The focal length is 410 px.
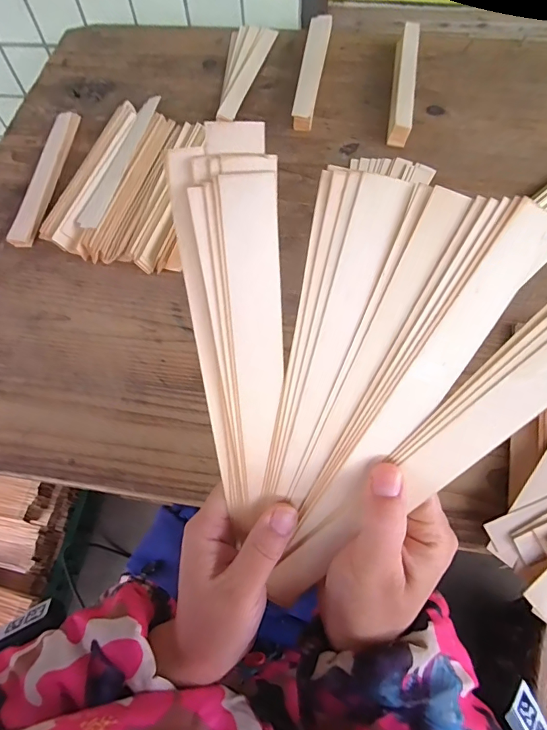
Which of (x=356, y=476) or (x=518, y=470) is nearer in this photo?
(x=356, y=476)

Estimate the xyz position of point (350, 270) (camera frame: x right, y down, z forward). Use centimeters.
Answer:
(3.4, -4.2, 18.4)

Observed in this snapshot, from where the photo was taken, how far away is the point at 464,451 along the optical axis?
7.84 inches

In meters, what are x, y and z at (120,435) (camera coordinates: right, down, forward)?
(-0.158, 0.073, 0.422)

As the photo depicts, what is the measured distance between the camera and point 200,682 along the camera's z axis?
0.232 meters

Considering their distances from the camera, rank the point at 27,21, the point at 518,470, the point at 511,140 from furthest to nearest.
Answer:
the point at 27,21, the point at 511,140, the point at 518,470

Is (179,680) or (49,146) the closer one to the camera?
(179,680)

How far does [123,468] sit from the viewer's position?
16.18 inches

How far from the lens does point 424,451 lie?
0.202m

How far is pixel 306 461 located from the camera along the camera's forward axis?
0.220 metres

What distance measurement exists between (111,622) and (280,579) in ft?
0.340

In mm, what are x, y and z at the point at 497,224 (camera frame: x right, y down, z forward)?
(91, -57, 168)

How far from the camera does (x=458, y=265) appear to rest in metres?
0.176

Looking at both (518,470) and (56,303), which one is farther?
(56,303)

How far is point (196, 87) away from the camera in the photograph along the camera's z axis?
645 mm

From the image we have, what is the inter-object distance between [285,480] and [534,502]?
0.264m

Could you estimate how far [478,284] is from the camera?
0.177 m

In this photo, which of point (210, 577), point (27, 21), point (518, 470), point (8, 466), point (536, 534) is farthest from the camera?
point (27, 21)

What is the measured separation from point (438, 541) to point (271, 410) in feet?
0.355

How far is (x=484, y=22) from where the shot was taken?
0.740 metres

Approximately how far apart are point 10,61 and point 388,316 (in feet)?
3.509

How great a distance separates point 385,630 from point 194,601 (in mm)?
102

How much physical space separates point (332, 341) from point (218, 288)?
5.9cm
